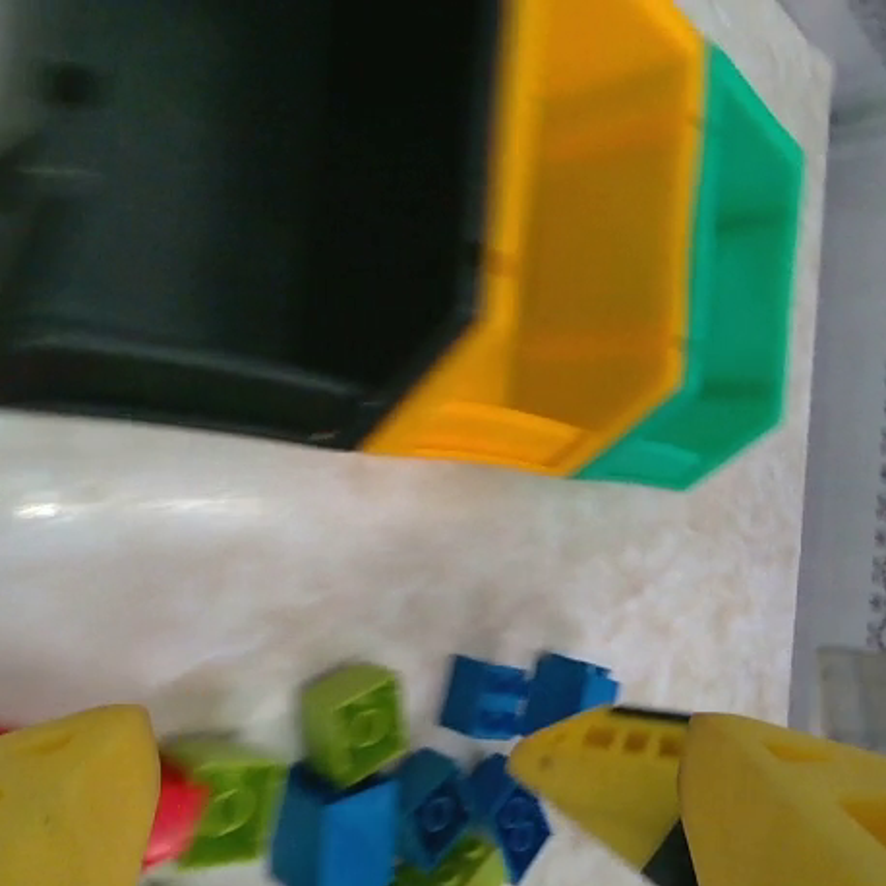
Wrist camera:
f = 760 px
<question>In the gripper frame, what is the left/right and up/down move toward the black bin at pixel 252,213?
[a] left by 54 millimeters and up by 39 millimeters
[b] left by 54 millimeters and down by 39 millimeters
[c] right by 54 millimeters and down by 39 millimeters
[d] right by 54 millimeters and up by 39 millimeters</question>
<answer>a</answer>
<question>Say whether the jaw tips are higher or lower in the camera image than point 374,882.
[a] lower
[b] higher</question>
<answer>b</answer>
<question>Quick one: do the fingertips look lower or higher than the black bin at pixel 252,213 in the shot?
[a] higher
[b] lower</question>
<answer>b</answer>
